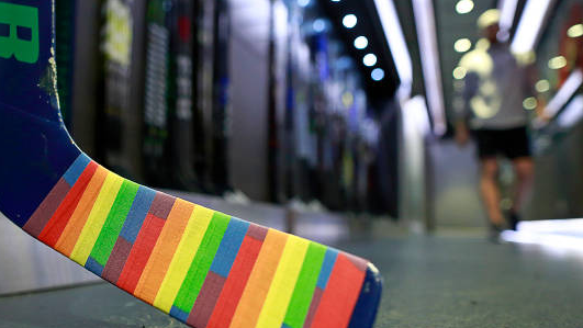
Prompt: I want to know how far the blurred person seen at (496,121) is from the camera. Measure in m. Just the number.
Response: 4.91

Prompt: At what distance from the camera does the surface at (9,22) appear? Measure in m. Just the number.
Response: 0.94

Prompt: Range to the surface at (45,133)? Measure in m. Just the number.
Response: 0.95

Prompt: Which is the far one, the surface at (156,2) or the surface at (506,89)?
Response: surface at (506,89)

Prompt: How much is the distance from the surface at (45,133) to the blurred person seen at (496,121)? Measure in m. Just the number.
Response: 4.60

Prompt: If you measured straight from the surface at (9,22) to the surface at (506,89) with a ruler, what would you get? Measure in m. Just the number.
Response: 4.61

